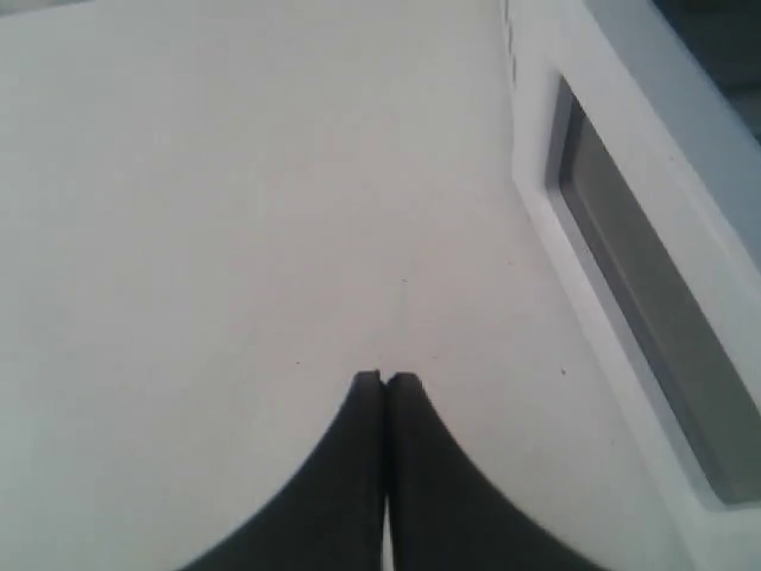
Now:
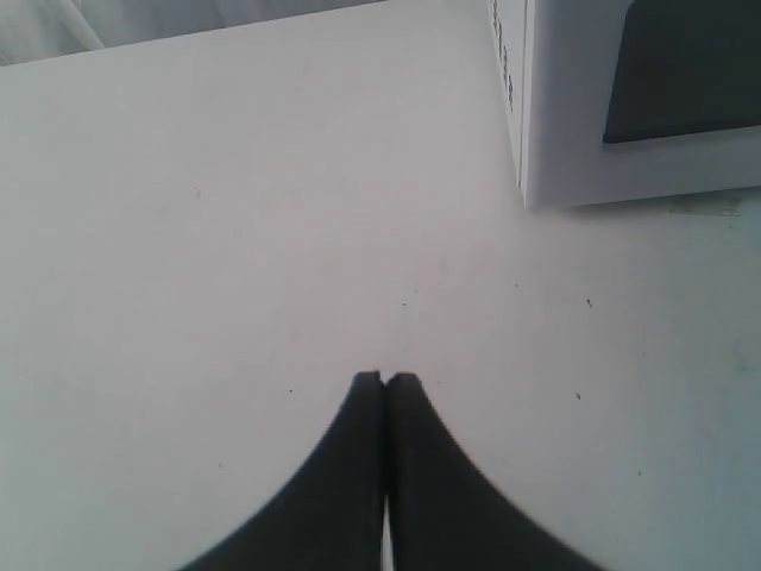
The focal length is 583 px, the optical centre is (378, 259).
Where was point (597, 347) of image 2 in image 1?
[585, 324]
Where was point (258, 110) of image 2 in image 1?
[255, 67]
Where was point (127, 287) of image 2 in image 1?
[140, 259]
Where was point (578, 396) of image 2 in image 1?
[565, 370]
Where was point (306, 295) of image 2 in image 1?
[312, 269]
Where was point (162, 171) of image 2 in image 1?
[163, 136]
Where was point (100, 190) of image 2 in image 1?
[103, 156]
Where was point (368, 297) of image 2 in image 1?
[371, 272]
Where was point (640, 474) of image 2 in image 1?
[617, 442]
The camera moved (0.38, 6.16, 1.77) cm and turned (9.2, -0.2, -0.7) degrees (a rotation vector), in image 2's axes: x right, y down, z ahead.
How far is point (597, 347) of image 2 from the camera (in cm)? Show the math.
In image 1: (585, 324)
Lens distortion: small
Without the rotation = (585, 324) rotated by (-9.2, 0.2, 0.7) degrees = (593, 424)
Shift in y = 424 − 347 = 77 px
Pixels from centre = 424 − 259 = 165 px
Depth = (focal length × move down − pixels from centre × move ahead) / shift = (583 × 6.16 − 165 × 1.77) / 77 = (3591.28 − 292.05) / 77 = 3299.23 / 77 = 42.8 cm
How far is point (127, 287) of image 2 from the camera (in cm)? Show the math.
In image 1: (140, 259)
Lens distortion: small
Without the rotation = (140, 259) rotated by (-9.2, 0.2, 0.7) degrees = (139, 350)
Shift in y = 350 − 287 = 63 px
Pixels from centre = 350 − 259 = 91 px
Depth = (focal length × move down − pixels from centre × move ahead) / shift = (583 × 6.16 − 91 × 1.77) / 63 = (3591.28 − 161.07) / 63 = 3430.21 / 63 = 54.4 cm
